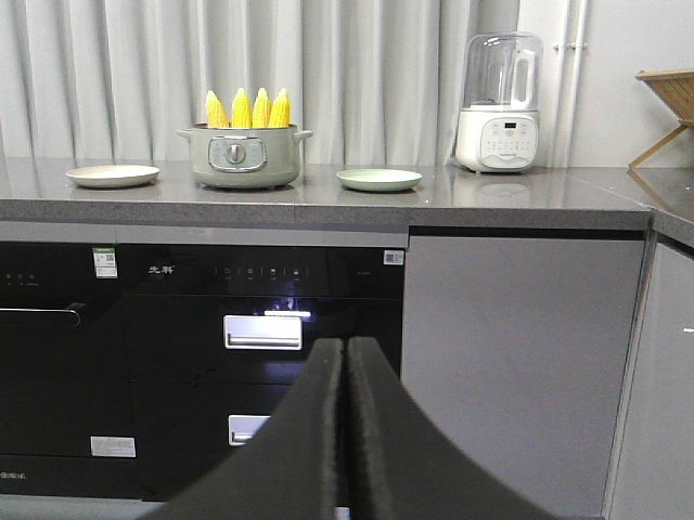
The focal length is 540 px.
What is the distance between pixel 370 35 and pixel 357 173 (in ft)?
1.485

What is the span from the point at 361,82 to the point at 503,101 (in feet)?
1.349

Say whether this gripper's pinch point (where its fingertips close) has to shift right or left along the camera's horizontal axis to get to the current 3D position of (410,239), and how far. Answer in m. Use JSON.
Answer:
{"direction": "right", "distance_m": 0.126}

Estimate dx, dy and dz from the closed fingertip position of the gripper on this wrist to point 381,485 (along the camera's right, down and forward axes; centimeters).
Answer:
(0.4, 0.0, -5.3)

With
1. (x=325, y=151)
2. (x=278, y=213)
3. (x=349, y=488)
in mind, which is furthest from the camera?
(x=325, y=151)

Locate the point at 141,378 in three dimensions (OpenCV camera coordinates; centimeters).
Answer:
(-46.2, 30.5, 121.0)

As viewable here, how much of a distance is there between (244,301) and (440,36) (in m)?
0.981

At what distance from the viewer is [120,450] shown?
126.6 centimetres

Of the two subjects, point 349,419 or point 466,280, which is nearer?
point 349,419

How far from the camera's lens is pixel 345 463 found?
0.083 metres

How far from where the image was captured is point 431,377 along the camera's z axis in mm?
1172

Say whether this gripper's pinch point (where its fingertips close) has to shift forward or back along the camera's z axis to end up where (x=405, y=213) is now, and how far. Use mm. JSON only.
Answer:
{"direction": "forward", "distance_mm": 944}

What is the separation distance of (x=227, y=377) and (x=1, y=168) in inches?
34.94

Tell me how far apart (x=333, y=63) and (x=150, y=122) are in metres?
0.599

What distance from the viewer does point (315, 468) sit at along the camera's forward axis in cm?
6.9

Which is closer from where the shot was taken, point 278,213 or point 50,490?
point 278,213

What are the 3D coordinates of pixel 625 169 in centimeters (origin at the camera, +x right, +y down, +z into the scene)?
(81.3, -21.6, 159.5)

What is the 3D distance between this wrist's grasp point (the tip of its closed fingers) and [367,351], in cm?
3.0

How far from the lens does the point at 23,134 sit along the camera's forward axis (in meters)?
1.698

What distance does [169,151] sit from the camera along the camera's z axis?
1.724 metres

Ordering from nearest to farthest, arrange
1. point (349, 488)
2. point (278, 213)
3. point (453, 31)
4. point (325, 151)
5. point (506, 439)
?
1. point (349, 488)
2. point (278, 213)
3. point (506, 439)
4. point (453, 31)
5. point (325, 151)

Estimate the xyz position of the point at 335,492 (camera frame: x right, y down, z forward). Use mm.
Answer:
(-2, 31, 66)

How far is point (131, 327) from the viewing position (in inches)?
46.13

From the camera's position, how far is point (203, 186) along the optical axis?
50.10 inches

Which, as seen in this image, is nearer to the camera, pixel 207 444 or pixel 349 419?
pixel 349 419

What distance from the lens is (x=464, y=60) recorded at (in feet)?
5.143

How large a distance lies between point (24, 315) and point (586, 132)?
1550 millimetres
